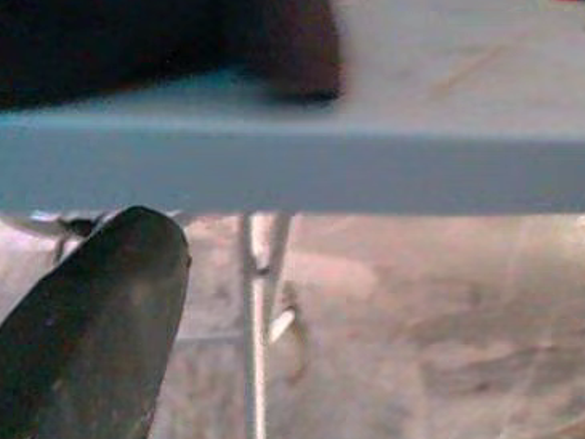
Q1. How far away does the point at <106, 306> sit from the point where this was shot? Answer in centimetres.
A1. It's roughly 7 cm from the lens.

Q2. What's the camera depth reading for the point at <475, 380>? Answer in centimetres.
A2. Close to 109 cm.

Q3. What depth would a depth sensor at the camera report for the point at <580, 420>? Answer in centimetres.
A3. 103 cm or so.

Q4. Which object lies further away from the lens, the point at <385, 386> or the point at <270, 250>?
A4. The point at <385, 386> lies farther out.

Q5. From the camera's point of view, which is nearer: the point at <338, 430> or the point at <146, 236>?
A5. The point at <146, 236>, it seems.

